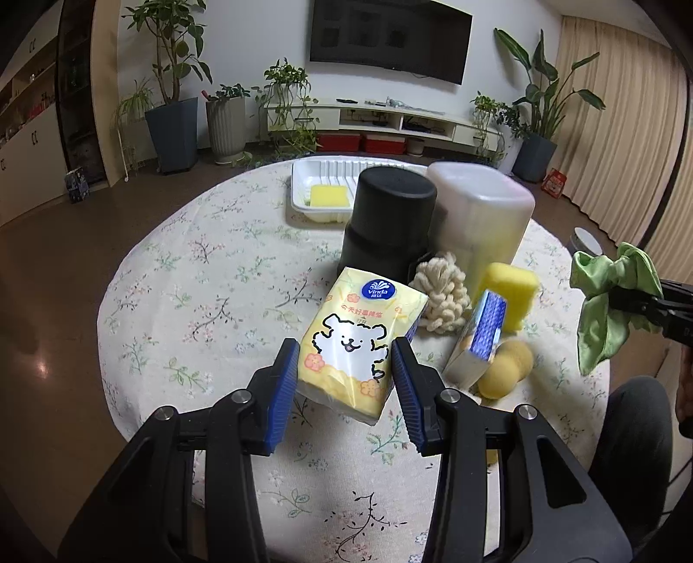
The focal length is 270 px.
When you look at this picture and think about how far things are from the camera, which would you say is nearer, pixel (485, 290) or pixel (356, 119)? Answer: pixel (485, 290)
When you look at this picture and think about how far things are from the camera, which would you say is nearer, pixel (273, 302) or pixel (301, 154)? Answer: pixel (273, 302)
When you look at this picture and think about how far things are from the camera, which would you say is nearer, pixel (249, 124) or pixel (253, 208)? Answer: pixel (253, 208)
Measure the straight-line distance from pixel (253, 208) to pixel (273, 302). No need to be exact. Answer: roughly 190mm
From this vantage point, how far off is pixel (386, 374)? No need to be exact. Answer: roughly 110mm
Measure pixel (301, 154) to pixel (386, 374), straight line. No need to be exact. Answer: roughly 1835mm
